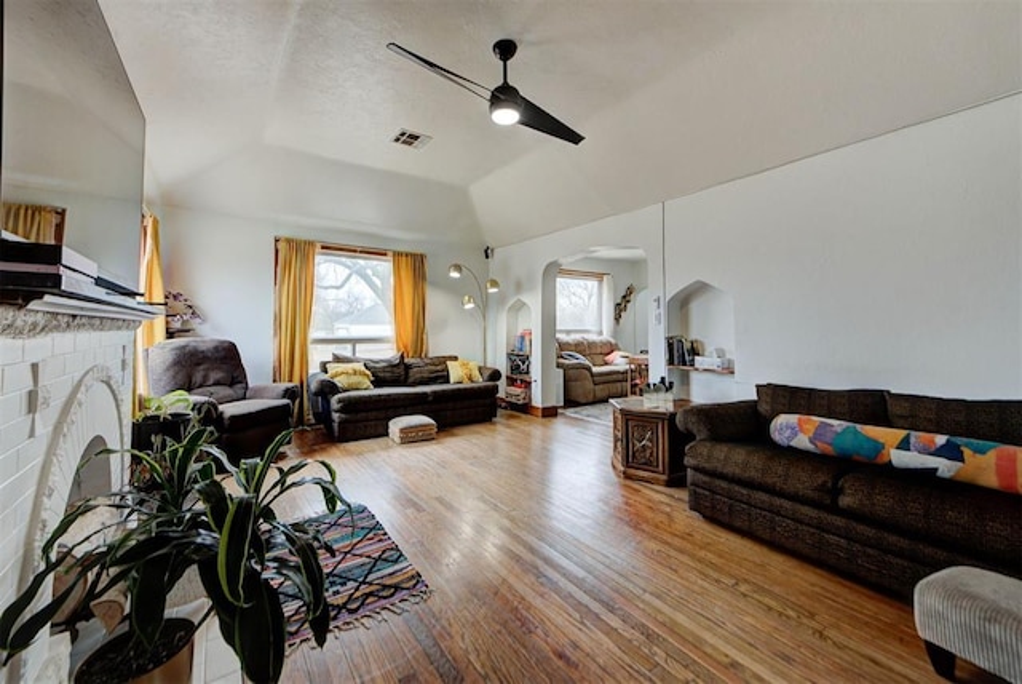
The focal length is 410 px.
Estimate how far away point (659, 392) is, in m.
3.607
